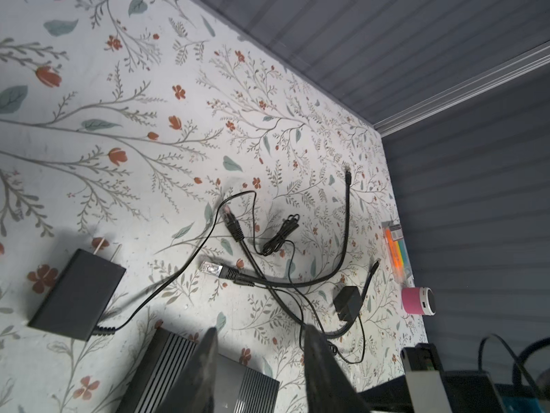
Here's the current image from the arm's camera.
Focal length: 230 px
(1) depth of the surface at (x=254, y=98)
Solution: Maybe 0.366 metres.
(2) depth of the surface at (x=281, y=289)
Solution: Maybe 0.321 metres.
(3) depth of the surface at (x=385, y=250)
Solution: Maybe 0.618 metres.
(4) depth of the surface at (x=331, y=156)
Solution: Maybe 0.518 metres.
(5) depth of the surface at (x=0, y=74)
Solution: Maybe 0.158 metres.
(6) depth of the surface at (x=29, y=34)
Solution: Maybe 0.175 metres.
